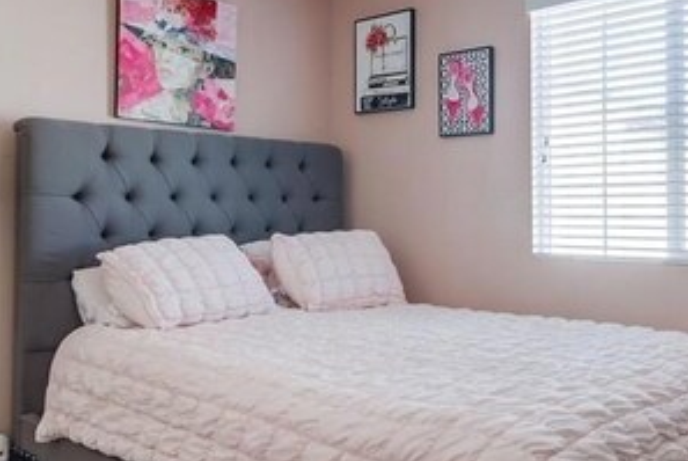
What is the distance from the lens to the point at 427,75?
3.25 metres

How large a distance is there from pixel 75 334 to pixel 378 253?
1.25 m

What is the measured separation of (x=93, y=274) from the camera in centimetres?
256

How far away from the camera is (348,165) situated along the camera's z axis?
3.62 meters

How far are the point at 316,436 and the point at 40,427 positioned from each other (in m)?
1.26

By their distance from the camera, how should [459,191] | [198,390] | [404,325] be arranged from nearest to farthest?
[198,390] < [404,325] < [459,191]

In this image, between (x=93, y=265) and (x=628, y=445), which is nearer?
(x=628, y=445)

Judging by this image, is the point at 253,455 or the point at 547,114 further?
the point at 547,114

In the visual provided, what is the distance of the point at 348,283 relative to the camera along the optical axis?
292 cm

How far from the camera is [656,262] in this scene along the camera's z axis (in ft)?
8.43

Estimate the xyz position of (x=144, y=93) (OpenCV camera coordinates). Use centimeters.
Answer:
(-81, -56, 293)

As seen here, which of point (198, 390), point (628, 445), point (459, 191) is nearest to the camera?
point (628, 445)

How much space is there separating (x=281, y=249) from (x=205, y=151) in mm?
537

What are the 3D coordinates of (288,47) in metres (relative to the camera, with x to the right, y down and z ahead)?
(-0.27, -0.90, 3.50)

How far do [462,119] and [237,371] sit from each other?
5.57 feet

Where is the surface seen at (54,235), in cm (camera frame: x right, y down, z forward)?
(-100, 1, 255)

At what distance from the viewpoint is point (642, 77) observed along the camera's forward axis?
2597 millimetres

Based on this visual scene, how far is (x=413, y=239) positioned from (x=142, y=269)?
1.34 meters

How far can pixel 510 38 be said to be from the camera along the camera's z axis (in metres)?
2.95

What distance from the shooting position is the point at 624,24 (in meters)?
2.63

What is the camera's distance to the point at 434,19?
10.6 ft

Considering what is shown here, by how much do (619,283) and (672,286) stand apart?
0.19m

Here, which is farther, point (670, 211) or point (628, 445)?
point (670, 211)
